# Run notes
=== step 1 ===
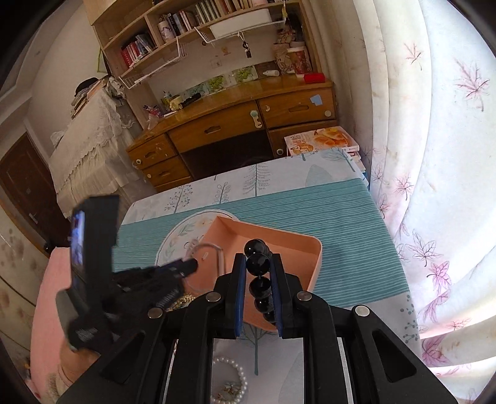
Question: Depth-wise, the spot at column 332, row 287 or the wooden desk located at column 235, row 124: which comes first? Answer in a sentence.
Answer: It's the spot at column 332, row 287.

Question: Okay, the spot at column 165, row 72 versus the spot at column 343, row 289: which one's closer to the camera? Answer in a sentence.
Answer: The spot at column 343, row 289 is nearer.

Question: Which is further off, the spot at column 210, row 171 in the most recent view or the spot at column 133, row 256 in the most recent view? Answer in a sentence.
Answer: The spot at column 210, row 171 in the most recent view is deeper.

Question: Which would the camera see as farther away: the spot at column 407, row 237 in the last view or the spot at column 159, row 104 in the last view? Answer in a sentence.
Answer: The farther one is the spot at column 159, row 104 in the last view.

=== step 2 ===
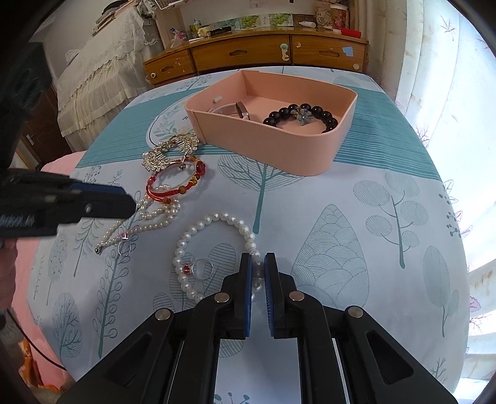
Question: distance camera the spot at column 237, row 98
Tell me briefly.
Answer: About 252 mm from the camera.

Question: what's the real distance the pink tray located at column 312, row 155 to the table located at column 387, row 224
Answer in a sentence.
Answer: I get 85 mm.

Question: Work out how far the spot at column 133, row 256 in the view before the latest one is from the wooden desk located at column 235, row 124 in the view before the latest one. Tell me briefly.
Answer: Straight line: 696 mm.

